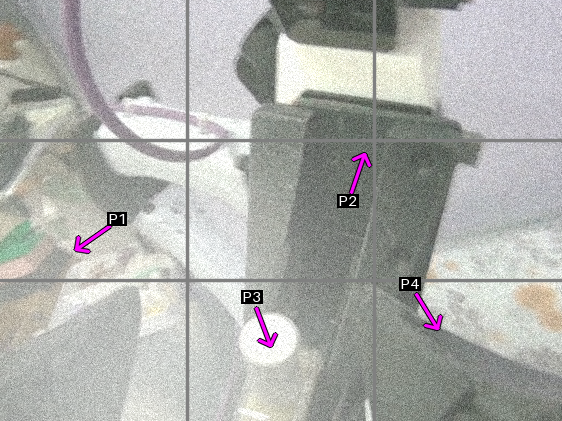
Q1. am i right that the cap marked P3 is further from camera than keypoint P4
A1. Yes

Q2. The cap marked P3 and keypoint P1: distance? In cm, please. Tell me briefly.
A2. About 97.4 cm.

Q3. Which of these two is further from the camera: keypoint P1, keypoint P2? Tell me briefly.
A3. keypoint P1

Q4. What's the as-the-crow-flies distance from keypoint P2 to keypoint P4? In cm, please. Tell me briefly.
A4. Best guess: 8.3 cm.

